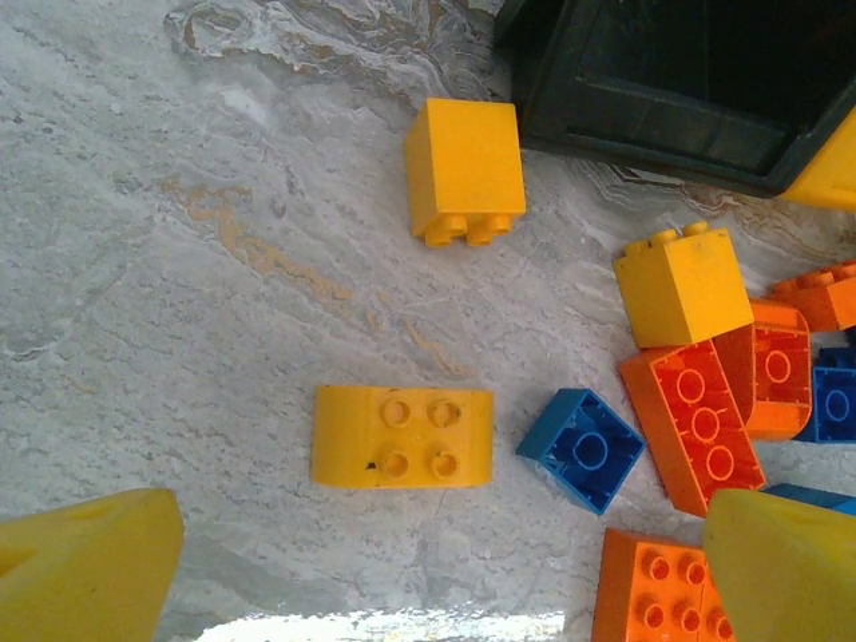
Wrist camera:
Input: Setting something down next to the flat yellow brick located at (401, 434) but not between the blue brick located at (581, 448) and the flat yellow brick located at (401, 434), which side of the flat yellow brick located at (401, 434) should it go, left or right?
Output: left
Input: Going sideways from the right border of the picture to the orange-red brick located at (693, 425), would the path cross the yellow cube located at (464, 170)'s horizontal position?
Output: no
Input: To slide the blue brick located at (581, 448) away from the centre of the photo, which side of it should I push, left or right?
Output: left
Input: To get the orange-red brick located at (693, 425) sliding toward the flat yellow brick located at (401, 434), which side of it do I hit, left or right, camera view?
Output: right
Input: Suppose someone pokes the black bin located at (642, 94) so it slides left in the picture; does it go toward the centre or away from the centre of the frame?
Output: toward the centre
